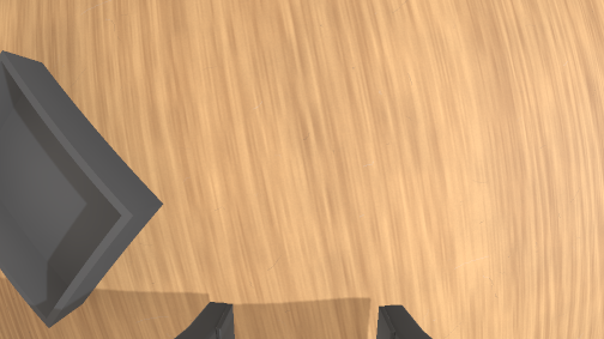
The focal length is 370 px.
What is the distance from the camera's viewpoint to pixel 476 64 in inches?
6.05

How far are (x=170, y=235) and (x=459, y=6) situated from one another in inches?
6.67

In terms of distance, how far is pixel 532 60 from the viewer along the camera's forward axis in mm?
153

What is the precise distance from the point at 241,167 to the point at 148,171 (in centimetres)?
4.3

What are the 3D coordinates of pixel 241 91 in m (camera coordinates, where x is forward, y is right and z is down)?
(0.155, -0.026, -0.033)

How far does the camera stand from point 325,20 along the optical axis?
154 millimetres

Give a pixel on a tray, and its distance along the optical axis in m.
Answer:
(42, 187), 0.155 m

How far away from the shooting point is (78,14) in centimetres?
15.4

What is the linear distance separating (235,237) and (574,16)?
208 millimetres

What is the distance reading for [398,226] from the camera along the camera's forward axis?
0.517ft

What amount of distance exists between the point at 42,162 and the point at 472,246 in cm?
21.2

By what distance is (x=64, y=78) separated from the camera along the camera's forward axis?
0.511 feet

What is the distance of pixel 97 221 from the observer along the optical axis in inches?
6.13

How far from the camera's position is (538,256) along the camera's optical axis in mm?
158

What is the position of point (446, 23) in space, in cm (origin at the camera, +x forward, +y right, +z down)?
(15.3, 6.5, -6.7)
